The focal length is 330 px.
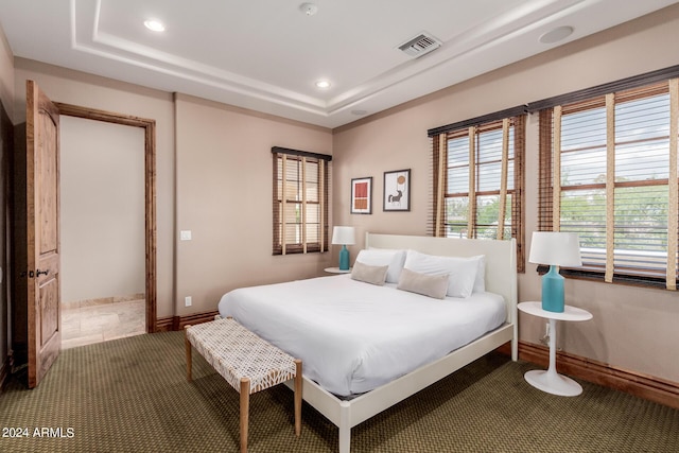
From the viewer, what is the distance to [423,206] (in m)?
3.99

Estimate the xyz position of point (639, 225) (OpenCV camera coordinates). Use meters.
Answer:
(2.21, -0.01, 2.47)

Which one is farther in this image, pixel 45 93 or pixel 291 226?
pixel 291 226

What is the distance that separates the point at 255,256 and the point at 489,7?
3.63 meters

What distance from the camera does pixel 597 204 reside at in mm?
2680

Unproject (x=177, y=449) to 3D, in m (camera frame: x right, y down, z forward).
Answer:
(-0.91, 1.26, 1.89)

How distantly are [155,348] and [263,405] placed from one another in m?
1.67

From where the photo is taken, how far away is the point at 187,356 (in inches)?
105

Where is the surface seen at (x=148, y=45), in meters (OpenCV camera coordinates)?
(-1.75, -1.66, 3.06)

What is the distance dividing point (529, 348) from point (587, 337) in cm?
48

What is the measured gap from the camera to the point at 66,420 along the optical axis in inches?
84.6

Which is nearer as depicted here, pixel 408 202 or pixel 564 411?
pixel 564 411

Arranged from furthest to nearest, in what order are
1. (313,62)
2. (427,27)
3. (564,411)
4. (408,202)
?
(408,202) → (313,62) → (427,27) → (564,411)

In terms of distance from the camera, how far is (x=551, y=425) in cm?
212

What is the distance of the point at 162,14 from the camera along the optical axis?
8.48 feet

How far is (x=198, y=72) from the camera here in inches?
136

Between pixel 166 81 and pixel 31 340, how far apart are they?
2.62 metres

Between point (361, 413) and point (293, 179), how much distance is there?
3558 mm

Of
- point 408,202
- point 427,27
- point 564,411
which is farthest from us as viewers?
point 408,202

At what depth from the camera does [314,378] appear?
203cm

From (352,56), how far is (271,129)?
5.76ft

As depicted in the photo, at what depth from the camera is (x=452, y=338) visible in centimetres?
240

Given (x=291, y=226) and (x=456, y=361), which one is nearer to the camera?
(x=456, y=361)
